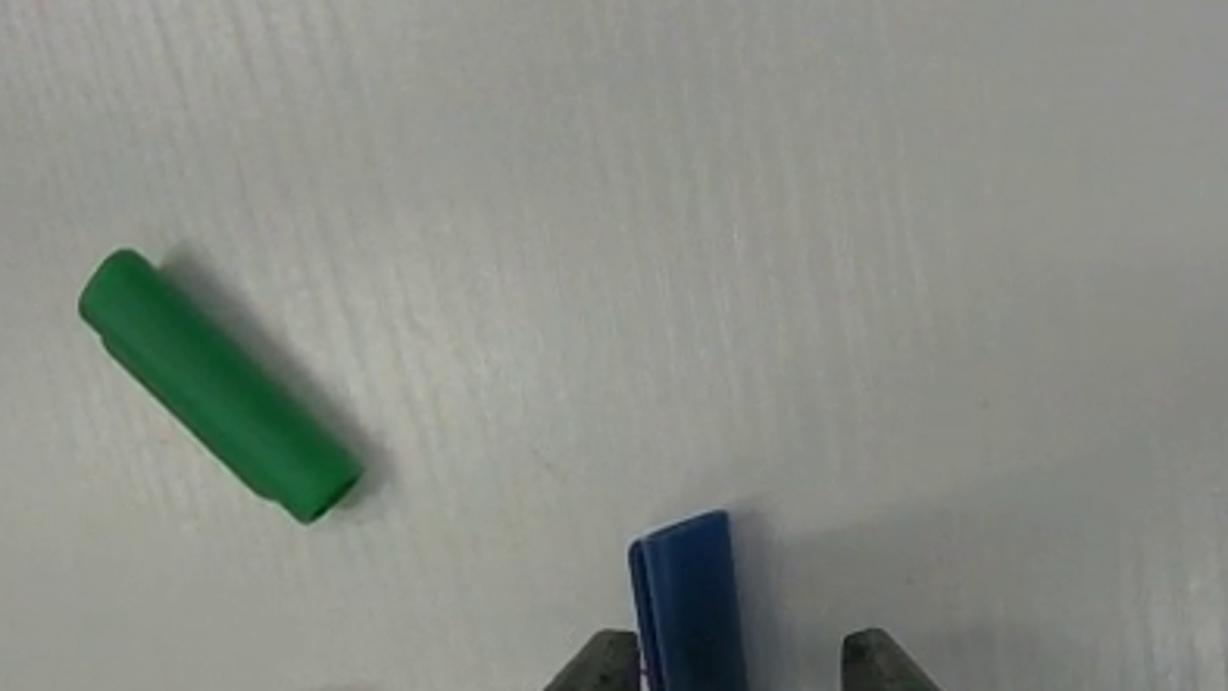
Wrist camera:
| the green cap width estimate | 1.2 cm |
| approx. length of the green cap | 4.2 cm |
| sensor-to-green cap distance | 15.9 cm |
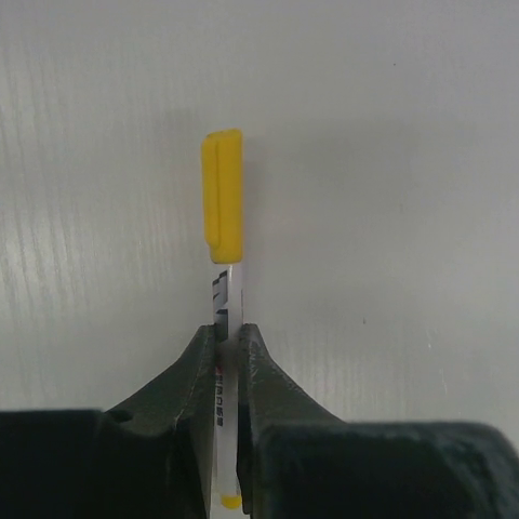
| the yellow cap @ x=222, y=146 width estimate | 1.2 cm |
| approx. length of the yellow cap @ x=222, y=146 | 4.0 cm |
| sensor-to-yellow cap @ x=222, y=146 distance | 12.5 cm |
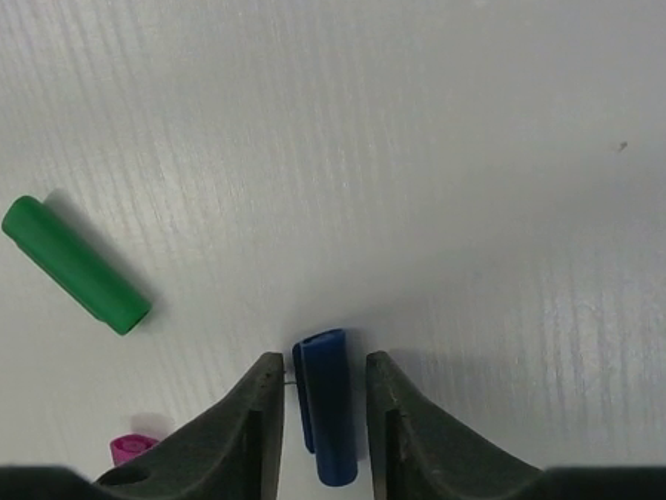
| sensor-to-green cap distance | 14.4 cm |
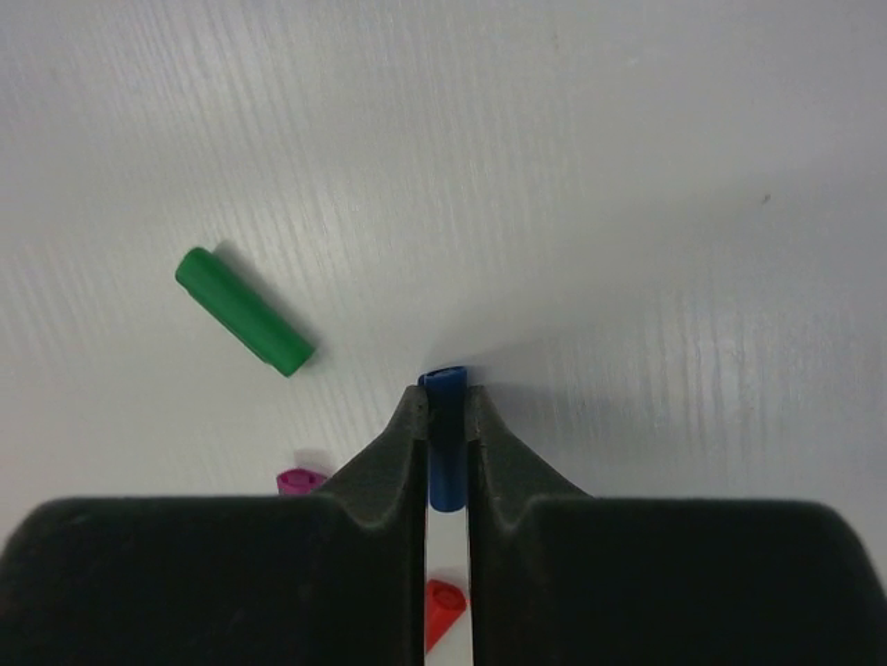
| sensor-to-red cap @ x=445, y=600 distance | 16.5 cm |
